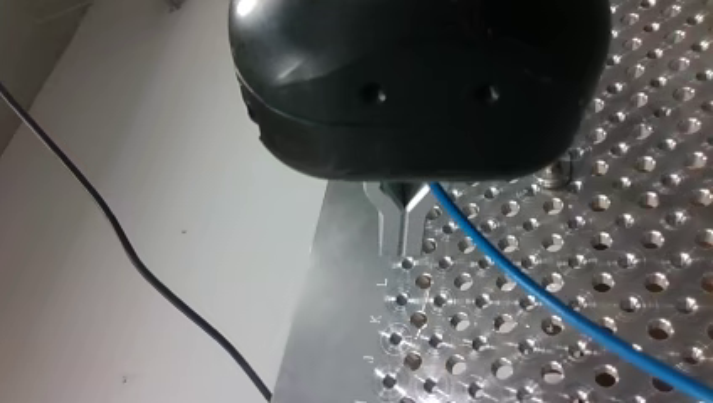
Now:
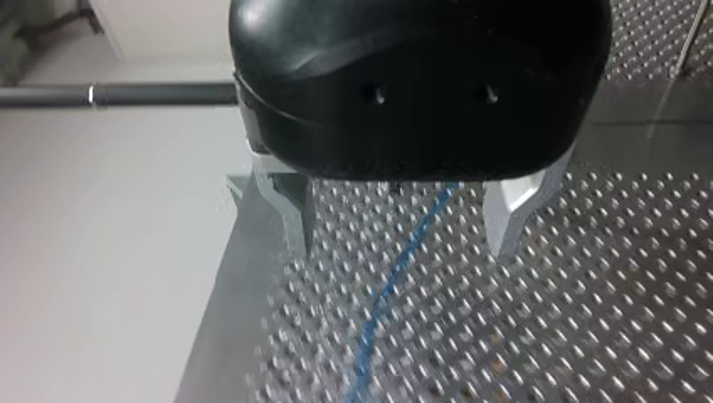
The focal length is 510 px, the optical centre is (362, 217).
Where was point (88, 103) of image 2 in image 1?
out of view
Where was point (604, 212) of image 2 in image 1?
out of view
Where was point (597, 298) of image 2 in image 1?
out of view
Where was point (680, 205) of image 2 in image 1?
out of view
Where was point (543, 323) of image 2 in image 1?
out of view
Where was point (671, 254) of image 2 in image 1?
out of view
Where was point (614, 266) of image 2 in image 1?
out of view
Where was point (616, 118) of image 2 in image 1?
out of view
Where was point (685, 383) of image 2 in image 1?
out of view
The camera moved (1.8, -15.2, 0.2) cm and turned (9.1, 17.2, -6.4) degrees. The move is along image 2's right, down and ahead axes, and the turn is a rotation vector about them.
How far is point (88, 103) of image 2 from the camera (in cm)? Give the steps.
In image 1: out of view, so can't triangulate
Depth by eye ≈ 64.6 cm
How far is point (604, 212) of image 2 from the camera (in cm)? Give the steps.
In image 1: out of view, so can't triangulate
Depth by eye ≈ 40.7 cm
